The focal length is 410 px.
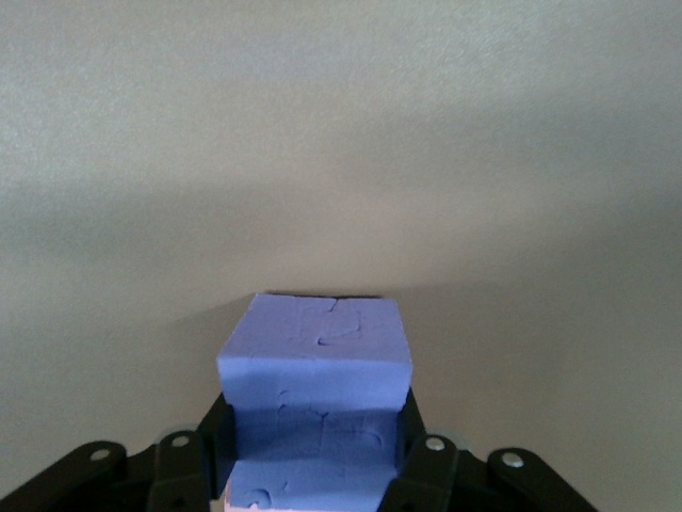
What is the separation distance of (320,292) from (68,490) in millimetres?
115

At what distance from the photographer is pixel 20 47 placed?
0.15 meters

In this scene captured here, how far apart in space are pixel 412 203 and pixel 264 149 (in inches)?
2.61

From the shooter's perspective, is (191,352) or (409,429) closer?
(409,429)

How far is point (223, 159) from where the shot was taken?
168mm

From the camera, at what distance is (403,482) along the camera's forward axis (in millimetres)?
91

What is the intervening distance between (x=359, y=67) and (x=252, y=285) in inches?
4.00

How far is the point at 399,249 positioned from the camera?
185 mm

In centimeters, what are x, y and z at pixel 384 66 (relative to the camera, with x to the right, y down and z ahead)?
(1.6, -7.6, 16.2)

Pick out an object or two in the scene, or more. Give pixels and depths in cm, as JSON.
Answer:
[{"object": "purple block", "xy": [314, 357], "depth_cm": 12.7}]

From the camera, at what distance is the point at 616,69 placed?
0.17m

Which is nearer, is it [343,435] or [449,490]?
[449,490]

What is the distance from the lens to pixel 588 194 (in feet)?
0.60

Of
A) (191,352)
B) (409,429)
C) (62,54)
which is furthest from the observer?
(191,352)

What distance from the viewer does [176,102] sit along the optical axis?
0.526 ft

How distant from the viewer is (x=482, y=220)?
0.18 meters

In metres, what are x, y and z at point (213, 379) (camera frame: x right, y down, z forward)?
(-0.063, 0.057, 0.197)

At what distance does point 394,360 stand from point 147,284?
117 millimetres
